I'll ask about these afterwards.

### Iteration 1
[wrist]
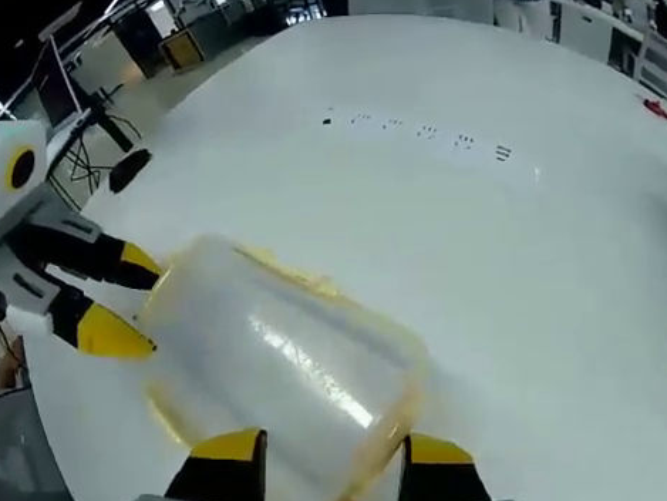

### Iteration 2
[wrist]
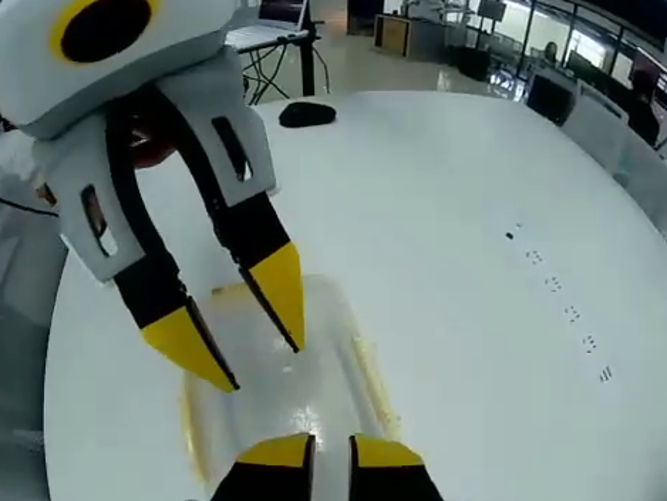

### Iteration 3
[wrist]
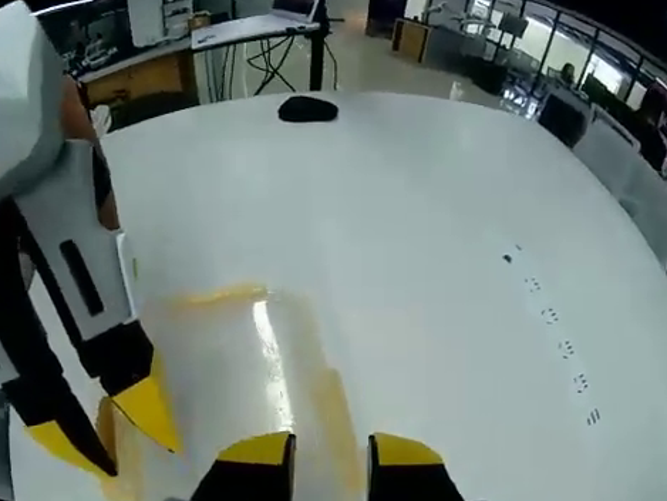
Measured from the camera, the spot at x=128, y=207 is 32.1 cm away.
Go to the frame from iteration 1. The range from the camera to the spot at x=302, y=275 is 24.0 cm.
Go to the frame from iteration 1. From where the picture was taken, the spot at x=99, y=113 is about 57.7 cm away.
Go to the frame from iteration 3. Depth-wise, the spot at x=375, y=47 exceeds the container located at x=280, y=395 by 415.0 cm.
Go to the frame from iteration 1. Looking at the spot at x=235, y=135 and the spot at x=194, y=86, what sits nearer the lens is the spot at x=235, y=135.
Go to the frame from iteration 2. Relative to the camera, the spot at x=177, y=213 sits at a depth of 35.4 cm.
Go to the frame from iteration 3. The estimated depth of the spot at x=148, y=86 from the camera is 127.1 cm.
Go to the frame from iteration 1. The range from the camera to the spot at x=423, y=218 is 24.7 cm.
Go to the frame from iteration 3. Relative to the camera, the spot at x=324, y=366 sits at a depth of 21.8 cm.
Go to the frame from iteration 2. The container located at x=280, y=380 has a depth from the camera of 22.1 cm.
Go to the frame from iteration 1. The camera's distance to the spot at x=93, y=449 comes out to 19.4 cm.
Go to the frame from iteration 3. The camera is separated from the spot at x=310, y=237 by 30.1 cm.
